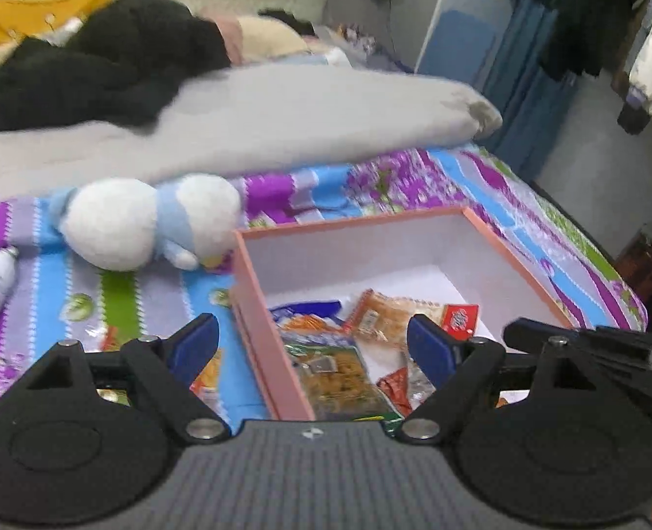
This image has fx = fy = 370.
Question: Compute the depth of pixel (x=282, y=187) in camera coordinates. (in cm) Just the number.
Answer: 53.5

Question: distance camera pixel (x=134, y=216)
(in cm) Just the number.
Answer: 36.2

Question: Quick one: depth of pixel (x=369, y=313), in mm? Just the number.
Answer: 442

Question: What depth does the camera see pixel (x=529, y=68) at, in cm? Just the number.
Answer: 182.2

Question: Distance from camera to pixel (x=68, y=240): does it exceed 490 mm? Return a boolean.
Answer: False

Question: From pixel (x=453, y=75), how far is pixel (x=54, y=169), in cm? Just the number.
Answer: 175.5

